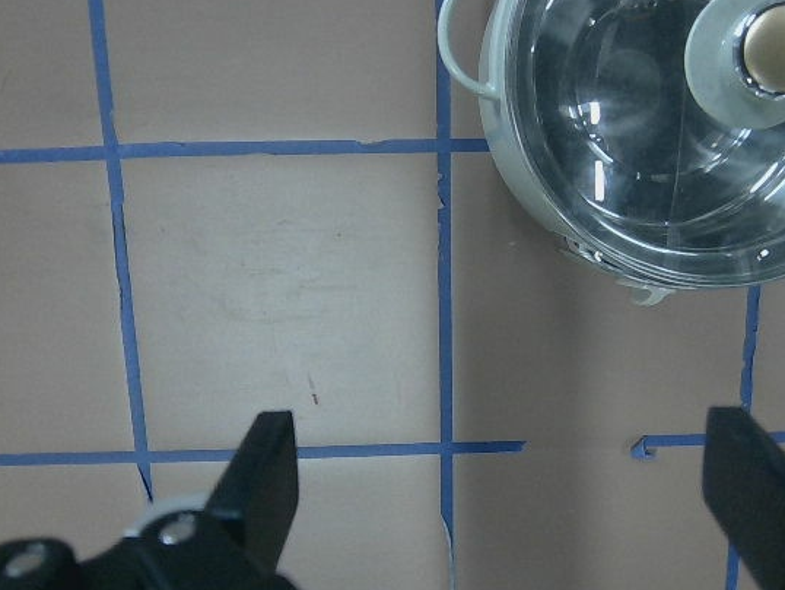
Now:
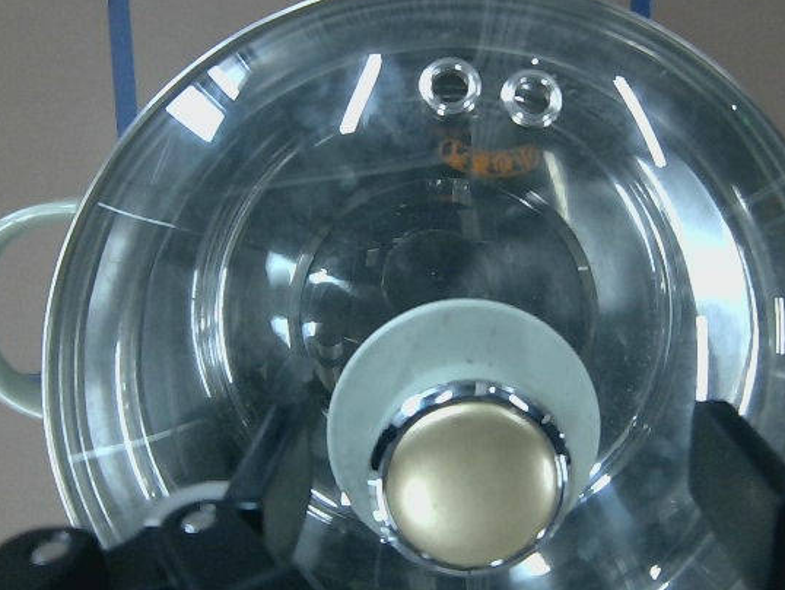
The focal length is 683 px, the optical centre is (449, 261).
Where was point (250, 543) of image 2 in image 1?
on the gripper
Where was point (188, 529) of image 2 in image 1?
on the gripper
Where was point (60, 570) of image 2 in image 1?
on the gripper
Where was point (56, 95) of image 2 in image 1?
out of view
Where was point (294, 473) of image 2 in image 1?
on the gripper
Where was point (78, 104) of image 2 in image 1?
out of view
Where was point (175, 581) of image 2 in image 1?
on the gripper
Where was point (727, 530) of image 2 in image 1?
on the gripper
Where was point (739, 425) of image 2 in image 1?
on the gripper
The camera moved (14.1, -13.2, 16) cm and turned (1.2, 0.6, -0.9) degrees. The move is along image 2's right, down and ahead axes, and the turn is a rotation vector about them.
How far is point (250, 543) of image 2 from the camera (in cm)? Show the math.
Match in image 1: it moves with the camera, so can't triangulate
Depth by eye: about 9.6 cm
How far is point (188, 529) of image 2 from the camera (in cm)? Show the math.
Match in image 1: it moves with the camera, so can't triangulate
Depth by eye: about 9.8 cm
